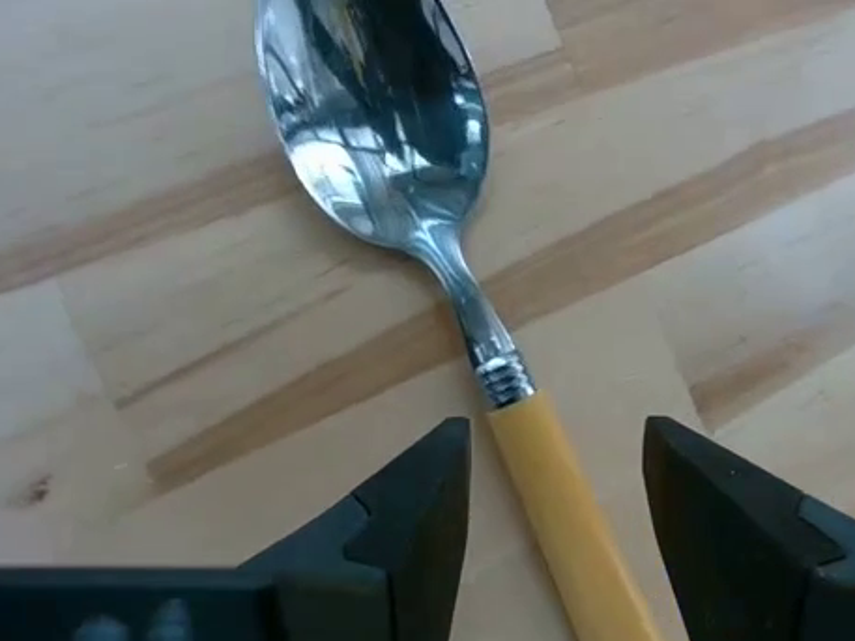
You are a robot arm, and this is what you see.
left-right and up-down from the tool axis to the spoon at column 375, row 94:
Left 37 mm, up 61 mm
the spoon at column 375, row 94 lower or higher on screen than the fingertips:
Higher
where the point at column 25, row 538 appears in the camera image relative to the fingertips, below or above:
Below
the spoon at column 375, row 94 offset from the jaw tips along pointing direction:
33 mm
